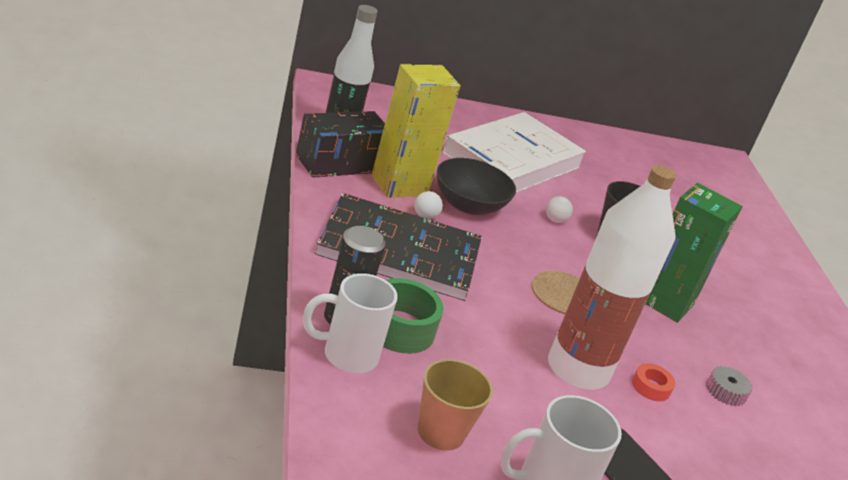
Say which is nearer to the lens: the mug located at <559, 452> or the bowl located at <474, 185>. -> The mug
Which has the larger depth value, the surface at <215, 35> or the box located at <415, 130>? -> The surface at <215, 35>
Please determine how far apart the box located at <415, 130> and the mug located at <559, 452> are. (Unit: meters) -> 0.62m
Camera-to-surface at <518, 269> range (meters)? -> 1.58m
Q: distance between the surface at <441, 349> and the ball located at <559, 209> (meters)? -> 0.41m
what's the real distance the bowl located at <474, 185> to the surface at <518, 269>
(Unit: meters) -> 0.21m
